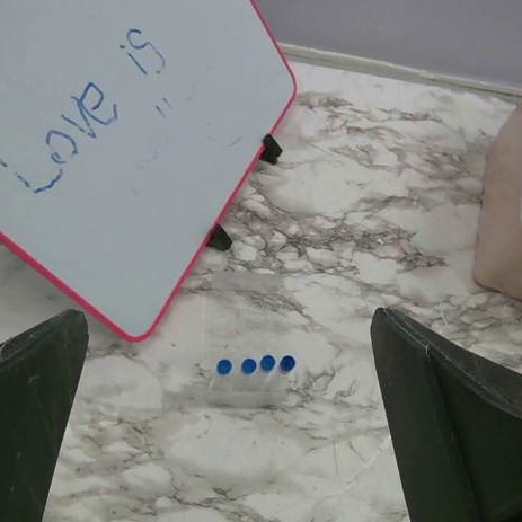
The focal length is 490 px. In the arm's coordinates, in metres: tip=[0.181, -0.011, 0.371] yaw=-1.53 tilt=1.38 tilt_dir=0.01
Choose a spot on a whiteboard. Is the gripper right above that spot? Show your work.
Whiteboard: pixel (80, 113)
Spot straight below the gripper: (185, 460)
Gap right in the image ≈ -0.116 m
Gap up in the image ≈ 0.264 m
Image right, in the arm's axes = (cos(yaw), sin(yaw)) = (cos(-1.53), sin(-1.53)) = (0.041, -0.999)
Image up, in the arm's axes = (-sin(yaw), cos(yaw)) = (0.999, 0.041)
Move = gap right · image right + gap up · image up = -0.116 · (0.041, -0.999) + 0.264 · (0.999, 0.041) = (0.259, 0.127) m
New position = tip + move = (0.181, -0.011) + (0.259, 0.127) = (0.440, 0.116) m
Length of the move = √(0.259² + 0.127²) = 0.288 m
Lined up (within 0.02 m)? 0.288 ≥ 0.02, so no
